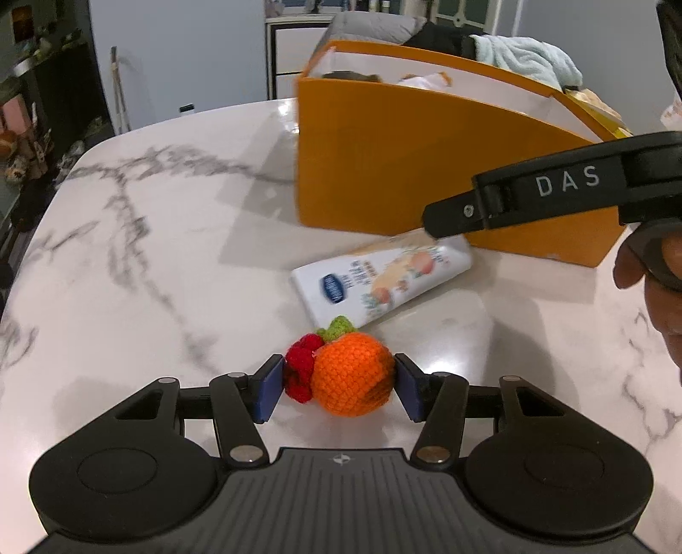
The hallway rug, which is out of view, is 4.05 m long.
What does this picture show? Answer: It shows a black gripper holding a small orange and red crocheted item above a marble-patterned table, with a white tube and an orange box behind it.
the depth at the tube near [384, 281]? Answer: 19.5 centimeters
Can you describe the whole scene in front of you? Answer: My gripper is holding a crocheted orange ball with a smaller red piece and a bit of green on top, over a white marble-patterned table. Behind it are a white tube with fruit pictures on it and an open orange box with things inside. On the right, a hand is near a black part marked DAS, and the background shows household furniture and some cloth.
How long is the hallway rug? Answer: 4.05 m
